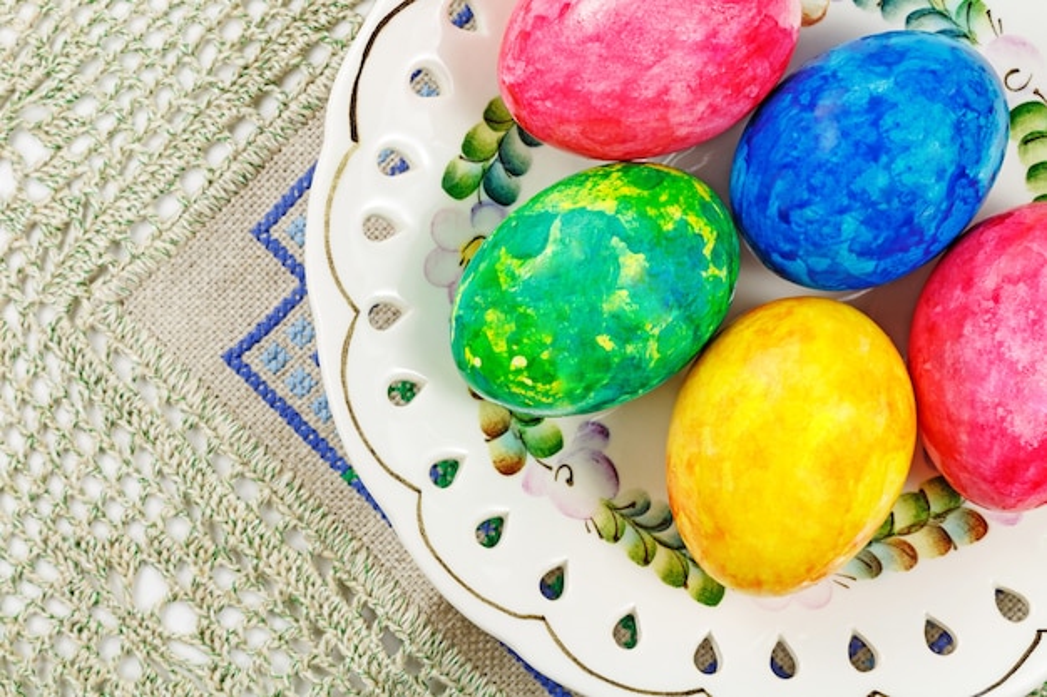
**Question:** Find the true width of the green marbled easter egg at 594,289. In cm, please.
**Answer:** ~4.1 cm.

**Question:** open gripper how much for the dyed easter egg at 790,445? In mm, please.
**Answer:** ~44 mm.

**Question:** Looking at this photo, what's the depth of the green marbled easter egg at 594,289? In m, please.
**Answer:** ~0.301 m.

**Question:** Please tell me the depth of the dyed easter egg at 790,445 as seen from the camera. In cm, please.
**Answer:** ~30.4 cm.

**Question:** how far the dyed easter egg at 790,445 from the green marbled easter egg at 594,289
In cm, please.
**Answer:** ~4.5 cm.

